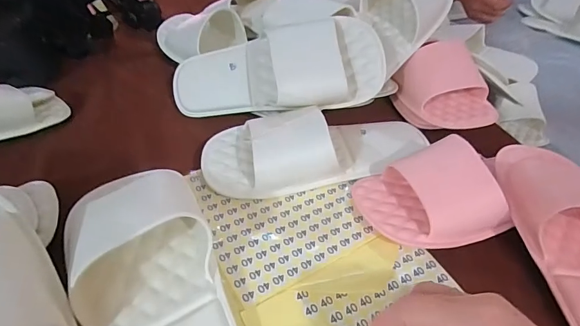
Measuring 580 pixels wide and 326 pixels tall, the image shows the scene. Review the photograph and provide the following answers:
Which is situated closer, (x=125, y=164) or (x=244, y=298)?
(x=244, y=298)

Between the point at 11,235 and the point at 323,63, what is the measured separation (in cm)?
30.9

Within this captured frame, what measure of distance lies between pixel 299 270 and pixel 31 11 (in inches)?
19.95

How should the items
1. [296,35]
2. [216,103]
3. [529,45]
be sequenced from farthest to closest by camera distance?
1. [529,45]
2. [216,103]
3. [296,35]

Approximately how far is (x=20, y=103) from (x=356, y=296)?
0.392 metres

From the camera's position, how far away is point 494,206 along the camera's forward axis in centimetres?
33.6

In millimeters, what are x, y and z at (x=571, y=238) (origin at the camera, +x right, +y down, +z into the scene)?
(251, 68, 339)

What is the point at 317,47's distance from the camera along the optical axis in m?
0.408

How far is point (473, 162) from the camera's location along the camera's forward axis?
1.138 feet

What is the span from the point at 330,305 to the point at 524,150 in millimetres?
269

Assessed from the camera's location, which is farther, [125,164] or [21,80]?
[21,80]

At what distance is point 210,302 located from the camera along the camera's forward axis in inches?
11.04

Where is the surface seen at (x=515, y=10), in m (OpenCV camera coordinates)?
(0.635, -0.430, 1.072)

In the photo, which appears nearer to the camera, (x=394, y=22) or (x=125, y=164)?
(x=125, y=164)

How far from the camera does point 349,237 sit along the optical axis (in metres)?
0.345

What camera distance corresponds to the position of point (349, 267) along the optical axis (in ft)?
1.060

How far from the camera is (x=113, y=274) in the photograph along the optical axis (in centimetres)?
30.0

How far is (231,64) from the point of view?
46.1 cm

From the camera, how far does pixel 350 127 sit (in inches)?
17.59

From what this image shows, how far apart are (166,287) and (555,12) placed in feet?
3.929

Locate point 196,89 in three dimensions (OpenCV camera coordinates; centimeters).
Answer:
(-11.3, -8.9, 46.5)

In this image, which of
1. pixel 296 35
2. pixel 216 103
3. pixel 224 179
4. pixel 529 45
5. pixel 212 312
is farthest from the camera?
pixel 529 45

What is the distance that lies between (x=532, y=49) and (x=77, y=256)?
99.9cm
